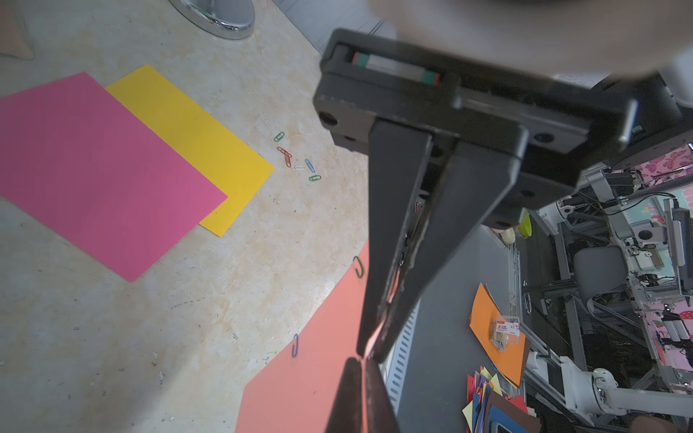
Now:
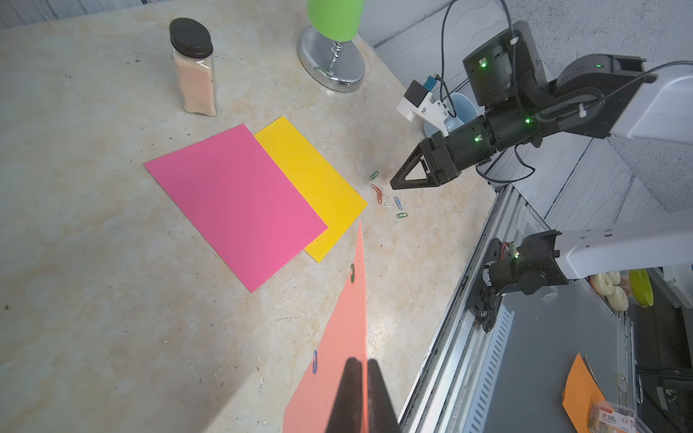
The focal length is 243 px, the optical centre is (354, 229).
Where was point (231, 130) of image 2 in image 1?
[65, 80]
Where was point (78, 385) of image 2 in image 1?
out of view
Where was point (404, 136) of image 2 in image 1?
[310, 93]
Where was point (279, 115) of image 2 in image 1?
[143, 63]
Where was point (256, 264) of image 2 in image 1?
[134, 248]
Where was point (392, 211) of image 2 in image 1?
[303, 175]
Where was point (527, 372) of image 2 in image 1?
[441, 306]
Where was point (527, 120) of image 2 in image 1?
moved
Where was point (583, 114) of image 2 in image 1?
moved
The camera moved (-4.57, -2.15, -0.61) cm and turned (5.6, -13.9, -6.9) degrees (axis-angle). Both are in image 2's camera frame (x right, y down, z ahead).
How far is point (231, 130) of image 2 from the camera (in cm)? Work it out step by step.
In image 1: (65, 80)
Lens distortion: small, but non-square pixels can throw off triangulation
Estimated depth ≈ 37.6 cm
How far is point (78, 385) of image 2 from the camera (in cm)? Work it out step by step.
In image 1: out of view, so can't triangulate
Estimated depth ≈ 23.1 cm
